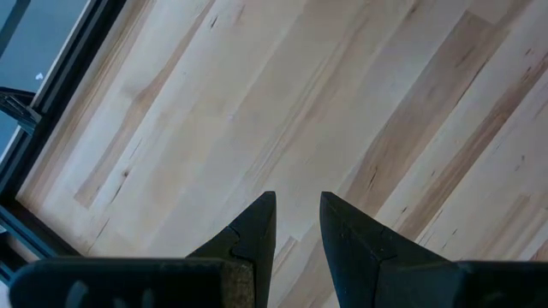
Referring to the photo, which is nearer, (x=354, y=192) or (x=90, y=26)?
(x=354, y=192)

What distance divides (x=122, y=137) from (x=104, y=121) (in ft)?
0.100

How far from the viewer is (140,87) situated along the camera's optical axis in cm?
31.8

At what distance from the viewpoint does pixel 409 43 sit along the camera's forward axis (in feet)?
0.884

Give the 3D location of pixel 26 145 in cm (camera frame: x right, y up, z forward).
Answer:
(-30.1, 1.3, 33.1)

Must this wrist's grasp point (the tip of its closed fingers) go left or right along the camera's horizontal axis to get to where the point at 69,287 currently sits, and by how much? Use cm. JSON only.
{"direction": "left", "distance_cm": 3.7}

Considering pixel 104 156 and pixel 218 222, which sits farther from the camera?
pixel 104 156

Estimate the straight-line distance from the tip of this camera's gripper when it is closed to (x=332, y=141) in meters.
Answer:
0.183

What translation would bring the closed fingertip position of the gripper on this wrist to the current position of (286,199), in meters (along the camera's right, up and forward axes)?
(0.001, -0.026, 0.181)

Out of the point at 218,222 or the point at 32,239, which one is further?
the point at 32,239

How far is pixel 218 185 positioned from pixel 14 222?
0.262 metres

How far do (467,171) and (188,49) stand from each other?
314mm

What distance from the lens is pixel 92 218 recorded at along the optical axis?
33.0 centimetres

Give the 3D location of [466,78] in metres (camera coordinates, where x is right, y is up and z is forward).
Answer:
(0.181, 0.075, 0.261)

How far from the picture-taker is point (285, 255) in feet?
0.956

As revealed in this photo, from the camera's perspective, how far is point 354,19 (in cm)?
27.8

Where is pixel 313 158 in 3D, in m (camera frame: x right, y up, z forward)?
(0.039, -0.002, 0.286)

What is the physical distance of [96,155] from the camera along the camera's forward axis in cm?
32.8

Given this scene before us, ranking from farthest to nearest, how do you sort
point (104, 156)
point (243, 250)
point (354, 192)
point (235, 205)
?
point (104, 156) > point (235, 205) > point (354, 192) > point (243, 250)

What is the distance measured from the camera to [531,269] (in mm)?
36

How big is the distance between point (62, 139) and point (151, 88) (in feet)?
0.438

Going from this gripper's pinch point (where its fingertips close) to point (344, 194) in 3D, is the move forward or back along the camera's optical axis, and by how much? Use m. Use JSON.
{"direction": "forward", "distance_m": 0.171}

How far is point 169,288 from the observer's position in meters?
0.036

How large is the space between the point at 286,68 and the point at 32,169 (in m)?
0.338

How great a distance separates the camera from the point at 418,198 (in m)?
0.269

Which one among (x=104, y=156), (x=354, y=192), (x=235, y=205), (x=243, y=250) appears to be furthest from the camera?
(x=104, y=156)

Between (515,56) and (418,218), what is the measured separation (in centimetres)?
17.5
